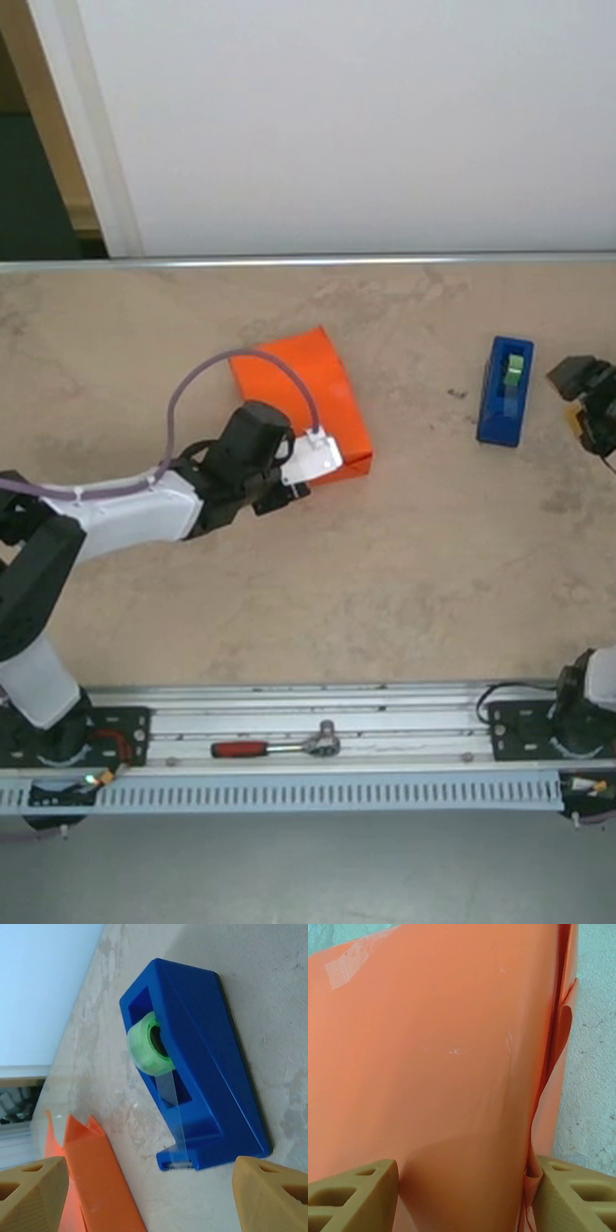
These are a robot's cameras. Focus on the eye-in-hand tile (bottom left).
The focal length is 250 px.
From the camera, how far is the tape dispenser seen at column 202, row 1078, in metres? I'd estimate 0.166 m.
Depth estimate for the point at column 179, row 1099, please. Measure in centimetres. That's 18.5 cm.
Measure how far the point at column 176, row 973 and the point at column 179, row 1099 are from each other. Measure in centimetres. The distance is about 9.0 cm.
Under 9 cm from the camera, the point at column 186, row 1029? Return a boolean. False
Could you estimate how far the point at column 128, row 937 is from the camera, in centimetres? Depth: 32.1 cm.
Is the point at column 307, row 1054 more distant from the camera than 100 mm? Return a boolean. True
